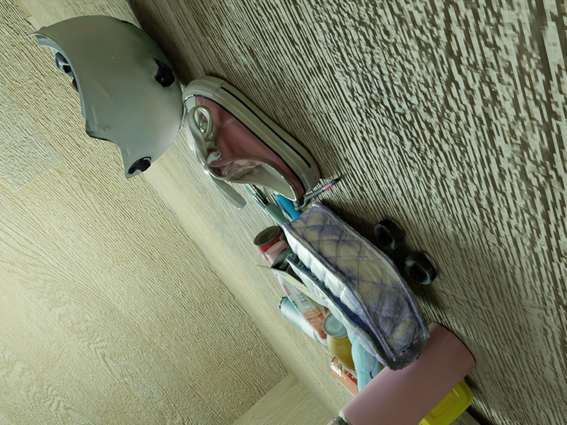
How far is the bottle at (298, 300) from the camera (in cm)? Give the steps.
Edge pixels: (273, 269), (326, 345)
True size across the line of sight ≈ 15.6 cm
Size in the image = √((326 − 273)² + (345 − 269)²) = 93 px
Focal length ≈ 540 px
Distance from the camera = focal length × true size / size in the image = 540 × 15.6 / 93 = 90.6 cm
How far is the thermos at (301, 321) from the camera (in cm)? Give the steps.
Edge pixels: (281, 297), (326, 345)
True size across the line of sight ≈ 13.4 cm
Size in the image = √((326 − 281)² + (345 − 297)²) = 66 px
Distance from the camera = focal length × true size / size in the image = 540 × 13.4 / 66 = 109.6 cm
